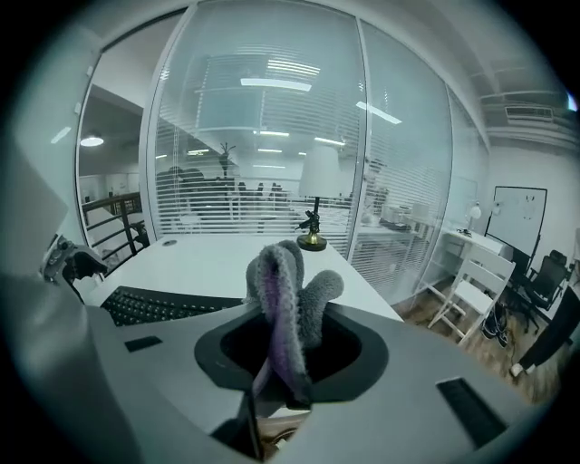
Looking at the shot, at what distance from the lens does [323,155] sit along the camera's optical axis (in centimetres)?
40.8

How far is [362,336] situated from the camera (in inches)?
2.02

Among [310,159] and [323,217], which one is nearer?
[310,159]

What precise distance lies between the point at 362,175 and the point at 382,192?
191 millimetres

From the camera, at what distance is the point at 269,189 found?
606mm

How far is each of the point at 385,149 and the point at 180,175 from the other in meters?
1.06

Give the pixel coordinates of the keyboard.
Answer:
(155, 305)

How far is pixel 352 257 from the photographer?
0.78 m

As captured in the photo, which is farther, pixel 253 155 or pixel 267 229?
pixel 267 229

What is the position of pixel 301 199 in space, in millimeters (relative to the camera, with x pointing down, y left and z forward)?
(-163, -42, 646)

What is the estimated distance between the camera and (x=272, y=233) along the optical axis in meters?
0.67

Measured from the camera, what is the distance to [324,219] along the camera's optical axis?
70.8 cm

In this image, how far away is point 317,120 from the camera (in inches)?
20.63

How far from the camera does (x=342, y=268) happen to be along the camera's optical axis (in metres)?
0.41

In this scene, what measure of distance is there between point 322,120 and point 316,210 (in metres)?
0.44

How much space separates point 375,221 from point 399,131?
1.902 feet

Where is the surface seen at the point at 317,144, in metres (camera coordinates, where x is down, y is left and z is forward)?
(-0.417, -0.117, 0.568)

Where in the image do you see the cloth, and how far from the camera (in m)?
[285, 309], 0.073 m

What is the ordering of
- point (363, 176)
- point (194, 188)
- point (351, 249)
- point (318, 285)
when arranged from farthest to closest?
point (351, 249)
point (363, 176)
point (194, 188)
point (318, 285)
